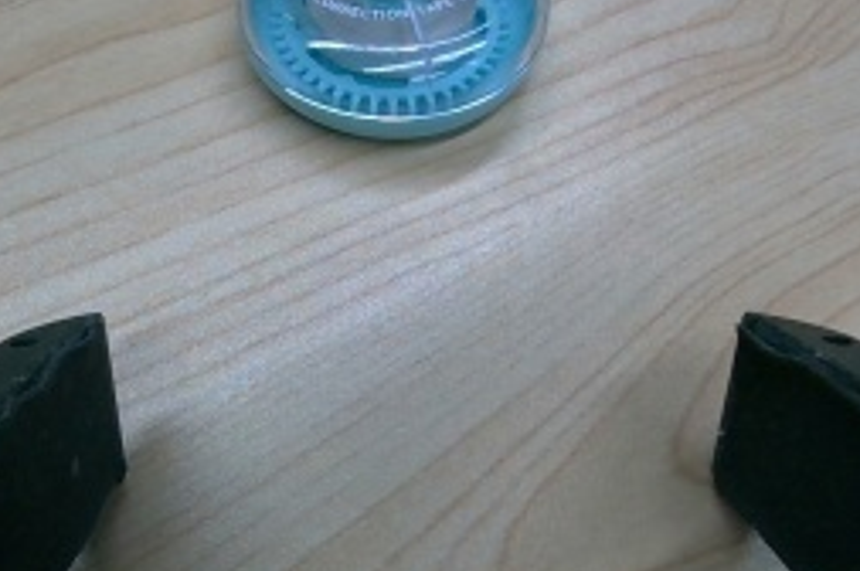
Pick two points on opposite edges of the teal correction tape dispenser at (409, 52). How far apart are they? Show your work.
True size ~ 4.8 cm
Edges: (253, 52), (535, 52)
Size in the image = 535 - 253 = 282 px
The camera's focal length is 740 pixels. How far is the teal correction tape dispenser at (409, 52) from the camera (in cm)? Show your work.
Distance = focal length * true size / size in the image = 740 * 4.8 / 282 = 12.6 cm
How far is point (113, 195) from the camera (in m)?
0.120
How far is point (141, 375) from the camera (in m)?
0.107
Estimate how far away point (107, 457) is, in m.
0.088
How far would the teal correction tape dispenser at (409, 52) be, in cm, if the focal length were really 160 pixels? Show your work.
Distance = focal length * true size / size in the image = 160 * 4.8 / 282 = 2.7 cm
